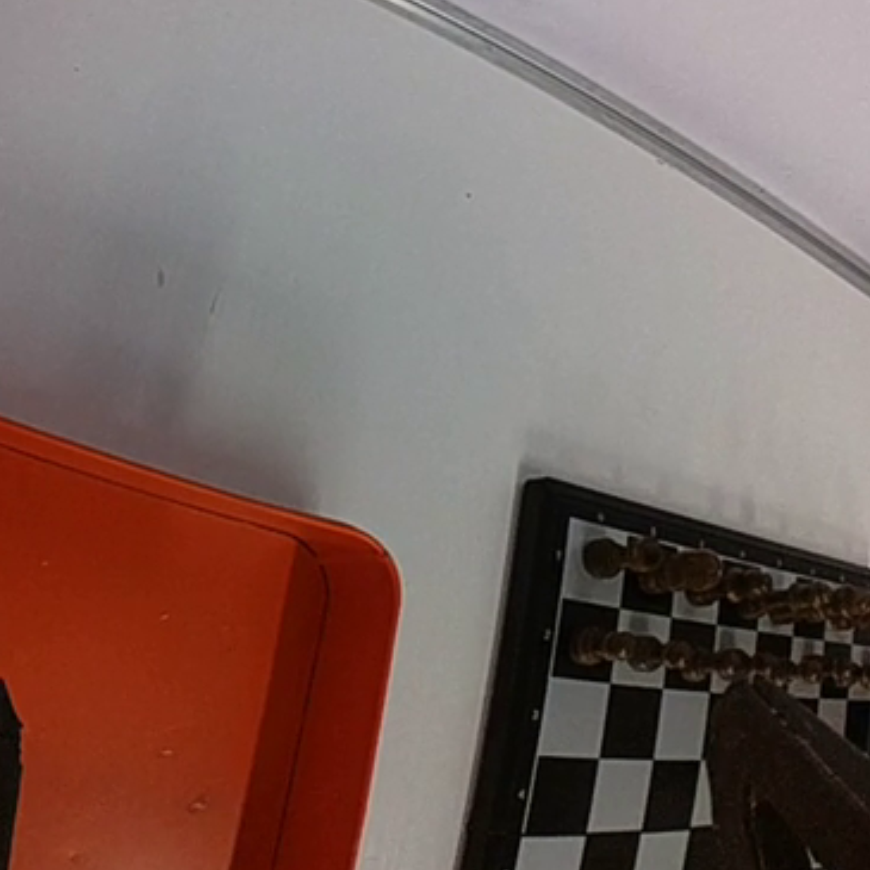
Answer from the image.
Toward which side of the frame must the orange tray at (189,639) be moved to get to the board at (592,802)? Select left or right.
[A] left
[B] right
[B] right
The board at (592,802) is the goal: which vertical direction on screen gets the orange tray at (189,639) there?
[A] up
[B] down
[B] down
